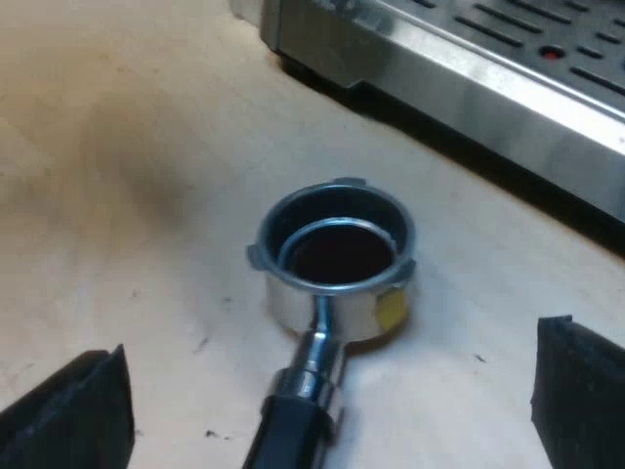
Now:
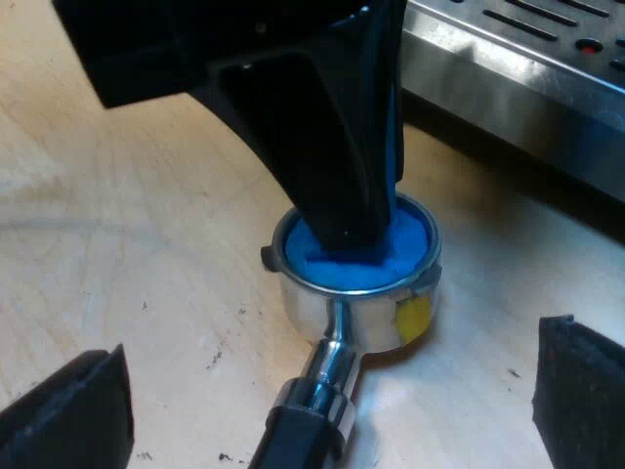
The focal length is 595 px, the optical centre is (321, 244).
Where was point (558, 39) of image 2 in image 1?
[523, 45]
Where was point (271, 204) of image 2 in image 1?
[258, 197]
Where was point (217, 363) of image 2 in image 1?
[204, 348]
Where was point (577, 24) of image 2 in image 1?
[542, 31]
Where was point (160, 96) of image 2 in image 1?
moved
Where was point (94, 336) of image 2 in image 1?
[86, 323]
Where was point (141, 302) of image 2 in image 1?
[130, 291]
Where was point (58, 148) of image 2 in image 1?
[47, 141]
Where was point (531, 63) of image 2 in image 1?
[498, 68]
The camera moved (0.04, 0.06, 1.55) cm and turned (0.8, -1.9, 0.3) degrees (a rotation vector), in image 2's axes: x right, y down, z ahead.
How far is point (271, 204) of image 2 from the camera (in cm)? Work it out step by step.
Match in image 1: (258, 197)
Lens distortion: small
Corrected for the turn = (258, 197) rotated by (-0.8, 1.9, -0.3) degrees = (278, 206)
Parallax in x = 278 - 271 = 7 px, too small to triangulate
Depth ≈ 27.8 cm
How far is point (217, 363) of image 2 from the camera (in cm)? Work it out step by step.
Match in image 1: (204, 348)
Lens distortion: small
Corrected for the turn = (204, 348) rotated by (-0.8, 1.9, -0.3) degrees = (225, 356)
Parallax in x = 225 - 217 = 8 px, too small to triangulate
Depth ≈ 22.5 cm
